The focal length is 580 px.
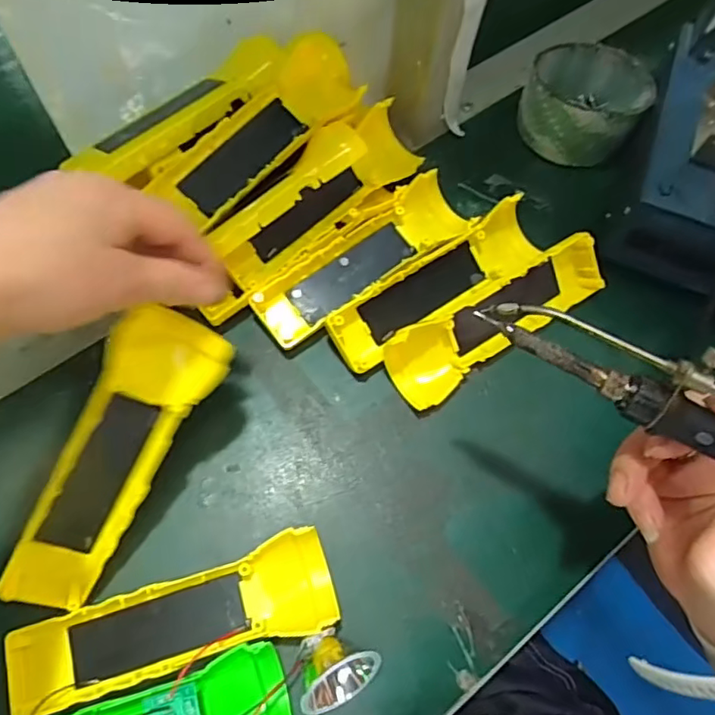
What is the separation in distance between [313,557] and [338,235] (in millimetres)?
207

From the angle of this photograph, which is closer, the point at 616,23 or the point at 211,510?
the point at 211,510

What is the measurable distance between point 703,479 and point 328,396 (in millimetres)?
209

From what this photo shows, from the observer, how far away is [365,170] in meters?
0.41

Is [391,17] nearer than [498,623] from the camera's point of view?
No

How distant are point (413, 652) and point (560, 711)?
0.562 ft

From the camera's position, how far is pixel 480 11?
0.37 metres

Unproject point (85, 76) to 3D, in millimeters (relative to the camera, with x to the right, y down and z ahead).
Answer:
(-174, -179, 370)

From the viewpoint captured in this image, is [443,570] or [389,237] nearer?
[443,570]

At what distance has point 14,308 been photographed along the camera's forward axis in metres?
0.21

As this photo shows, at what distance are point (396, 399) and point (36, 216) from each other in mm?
226

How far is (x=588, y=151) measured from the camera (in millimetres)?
439

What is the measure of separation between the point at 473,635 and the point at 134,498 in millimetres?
199

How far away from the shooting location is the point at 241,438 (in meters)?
0.36

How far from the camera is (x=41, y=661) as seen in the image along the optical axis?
29.5 centimetres

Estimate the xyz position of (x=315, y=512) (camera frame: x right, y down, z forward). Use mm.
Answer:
(-25, 93, 346)

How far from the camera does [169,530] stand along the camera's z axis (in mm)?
335

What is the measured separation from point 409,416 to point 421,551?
81 mm

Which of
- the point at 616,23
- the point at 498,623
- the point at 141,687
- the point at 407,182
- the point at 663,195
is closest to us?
the point at 141,687

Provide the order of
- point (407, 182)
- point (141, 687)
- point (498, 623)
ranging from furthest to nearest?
point (407, 182) → point (498, 623) → point (141, 687)

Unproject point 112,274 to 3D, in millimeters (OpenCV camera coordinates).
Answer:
(-101, -34, 238)

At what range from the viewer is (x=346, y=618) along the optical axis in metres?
0.32

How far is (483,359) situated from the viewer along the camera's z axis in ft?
1.23
